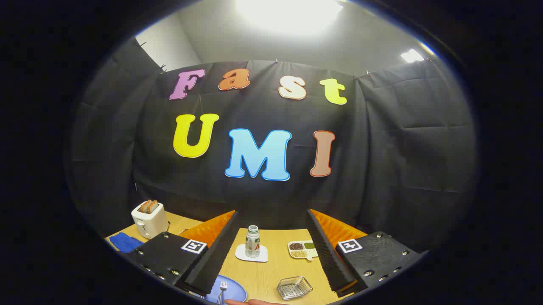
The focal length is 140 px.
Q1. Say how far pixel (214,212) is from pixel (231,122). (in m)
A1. approximately 0.586m

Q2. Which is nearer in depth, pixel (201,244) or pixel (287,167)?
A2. pixel (201,244)

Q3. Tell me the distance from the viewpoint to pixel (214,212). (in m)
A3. approximately 0.674m

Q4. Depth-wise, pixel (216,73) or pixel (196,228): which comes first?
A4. pixel (196,228)

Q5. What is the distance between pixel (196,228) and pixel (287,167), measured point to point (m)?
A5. approximately 0.641m

